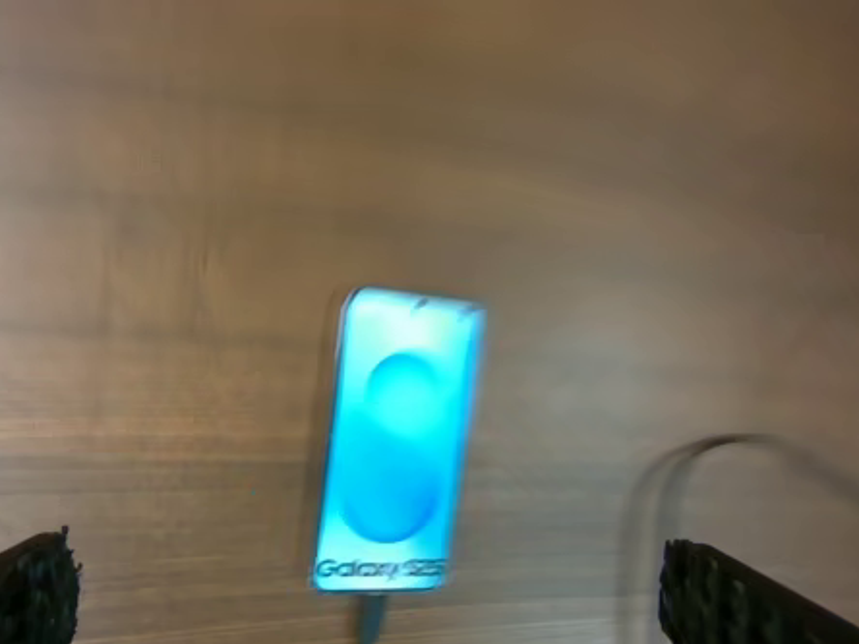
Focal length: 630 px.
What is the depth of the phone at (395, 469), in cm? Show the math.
Physical size: about 14.7 cm
Opposite edges: (382, 591), (415, 295)
Size in the image = sqrt((415 - 382)^2 + (591 - 295)^2) = 298 px
Depth = focal length * physical size / size in the image = 630 * 14.7 / 298 = 31.1 cm
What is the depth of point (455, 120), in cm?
30.7
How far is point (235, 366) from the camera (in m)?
0.284
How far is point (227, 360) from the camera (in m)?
0.282
